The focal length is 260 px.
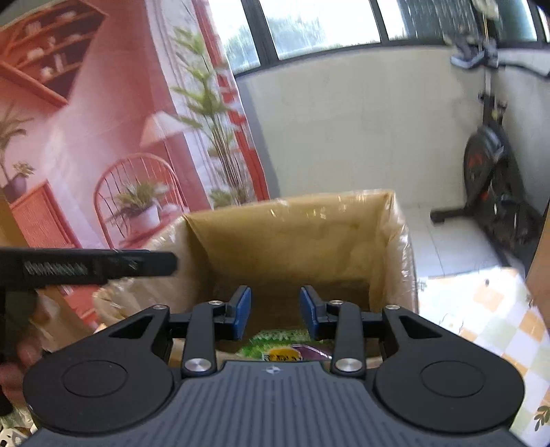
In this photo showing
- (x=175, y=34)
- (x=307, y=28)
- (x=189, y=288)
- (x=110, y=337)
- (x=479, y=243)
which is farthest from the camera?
(x=307, y=28)

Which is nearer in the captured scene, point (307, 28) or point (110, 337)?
point (110, 337)

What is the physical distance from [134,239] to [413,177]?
156.6 cm

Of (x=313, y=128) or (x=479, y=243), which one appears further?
(x=313, y=128)

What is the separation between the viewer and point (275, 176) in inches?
65.64

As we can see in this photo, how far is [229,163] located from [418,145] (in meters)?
1.091

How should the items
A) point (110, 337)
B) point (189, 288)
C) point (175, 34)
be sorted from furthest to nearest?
point (175, 34), point (189, 288), point (110, 337)

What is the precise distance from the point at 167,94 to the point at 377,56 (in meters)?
1.113

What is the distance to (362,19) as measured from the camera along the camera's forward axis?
3.535 feet

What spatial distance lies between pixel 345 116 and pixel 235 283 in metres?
1.298

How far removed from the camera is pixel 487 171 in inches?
32.10

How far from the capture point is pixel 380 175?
1.452 meters

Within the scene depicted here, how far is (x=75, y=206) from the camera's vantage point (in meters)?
0.802

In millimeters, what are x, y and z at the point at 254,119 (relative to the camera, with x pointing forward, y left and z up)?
(1508, 110, 697)

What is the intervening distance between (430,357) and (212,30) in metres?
1.530

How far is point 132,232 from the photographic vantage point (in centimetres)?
101.0

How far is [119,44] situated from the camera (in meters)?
0.746

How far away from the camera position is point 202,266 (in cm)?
36.5

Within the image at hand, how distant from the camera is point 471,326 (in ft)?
0.946

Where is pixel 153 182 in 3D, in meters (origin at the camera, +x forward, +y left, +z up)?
(1.040, 0.528, 0.214)

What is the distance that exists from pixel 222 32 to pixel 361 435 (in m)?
1.955

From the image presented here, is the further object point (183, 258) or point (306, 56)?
point (306, 56)

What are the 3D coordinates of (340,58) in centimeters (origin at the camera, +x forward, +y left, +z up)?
(115.7, -38.3, 95.2)
